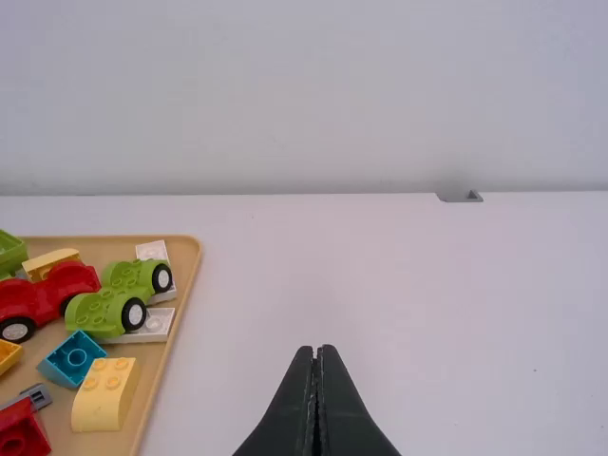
end effector advance needed to reach the green car at (113,302): 0.181 meters
end effector advance needed to reach the red car at (42,297): 0.208 meters
end effector advance needed to reach the pale yellow block: 0.114 meters
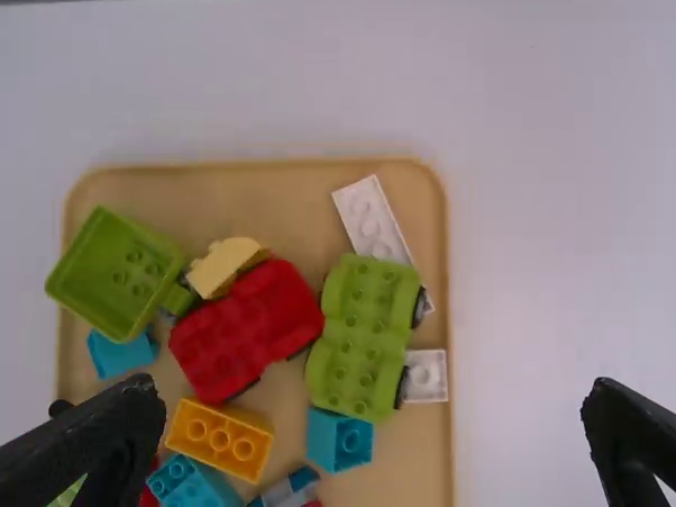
end effector advance needed to reach the wooden tray at (404,462): 0.119 meters
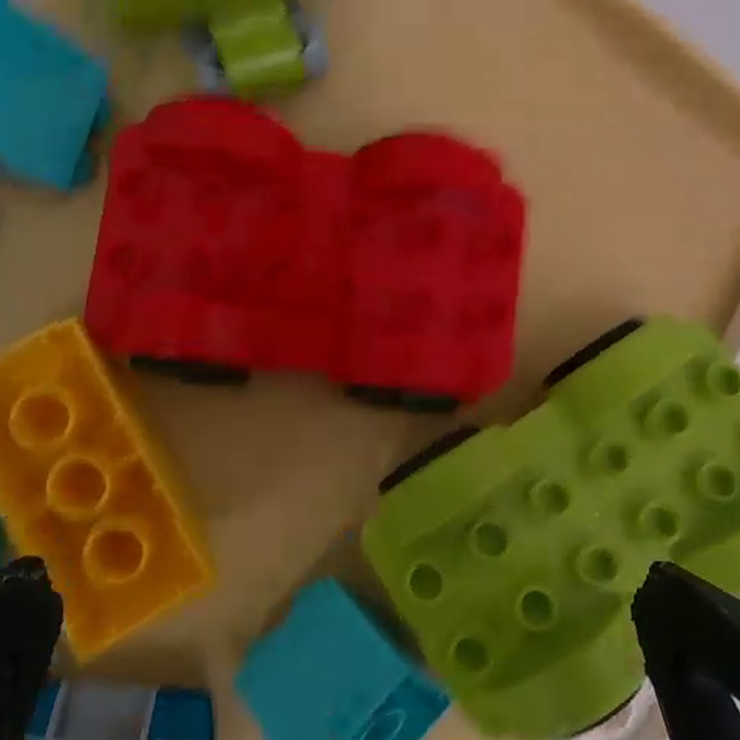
end effector advance needed to reach the green car at (575,541): 0.026 meters
